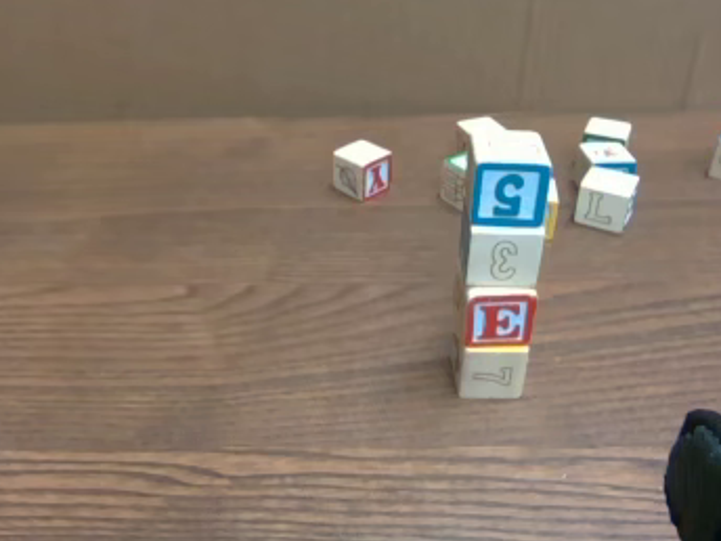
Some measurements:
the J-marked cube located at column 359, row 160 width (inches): 1.6
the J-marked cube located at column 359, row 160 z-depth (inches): 18.6
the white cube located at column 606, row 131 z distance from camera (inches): 19.6
